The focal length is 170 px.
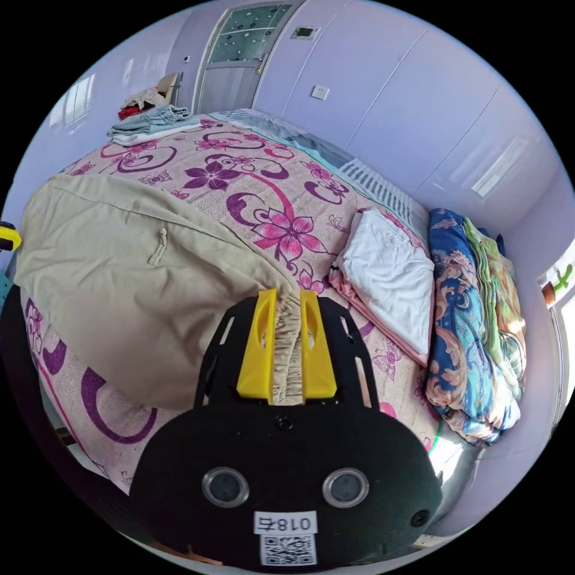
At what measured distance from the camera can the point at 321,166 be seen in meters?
0.528

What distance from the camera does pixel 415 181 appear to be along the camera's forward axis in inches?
28.72

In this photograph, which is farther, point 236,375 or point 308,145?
point 308,145

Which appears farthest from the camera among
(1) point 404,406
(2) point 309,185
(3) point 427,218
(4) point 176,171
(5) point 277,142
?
(3) point 427,218

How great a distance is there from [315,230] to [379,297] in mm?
183

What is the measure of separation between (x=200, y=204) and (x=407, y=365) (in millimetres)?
508

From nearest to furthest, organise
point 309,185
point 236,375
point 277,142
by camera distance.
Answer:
point 236,375, point 309,185, point 277,142

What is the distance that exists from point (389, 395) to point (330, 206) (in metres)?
0.432

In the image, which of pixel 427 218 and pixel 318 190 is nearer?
pixel 318 190

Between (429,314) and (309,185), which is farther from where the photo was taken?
(309,185)

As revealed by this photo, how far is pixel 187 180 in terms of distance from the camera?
11.41 inches

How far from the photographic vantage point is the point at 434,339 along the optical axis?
29.9cm

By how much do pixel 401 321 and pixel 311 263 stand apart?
0.642ft

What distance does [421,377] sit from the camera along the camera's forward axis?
26.5 cm

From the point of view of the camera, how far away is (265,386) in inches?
2.41

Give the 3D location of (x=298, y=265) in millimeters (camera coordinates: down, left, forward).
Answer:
(-47, -15, 272)

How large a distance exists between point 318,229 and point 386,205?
0.500m

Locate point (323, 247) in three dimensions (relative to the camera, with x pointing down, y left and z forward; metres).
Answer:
(-0.090, -0.066, 0.314)

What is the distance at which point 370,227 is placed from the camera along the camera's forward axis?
1.196 ft

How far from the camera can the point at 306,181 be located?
41.7 centimetres

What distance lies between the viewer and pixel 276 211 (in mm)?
319

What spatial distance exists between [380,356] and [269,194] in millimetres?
395

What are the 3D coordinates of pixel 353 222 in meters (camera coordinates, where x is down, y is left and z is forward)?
(-0.177, -0.158, 0.381)
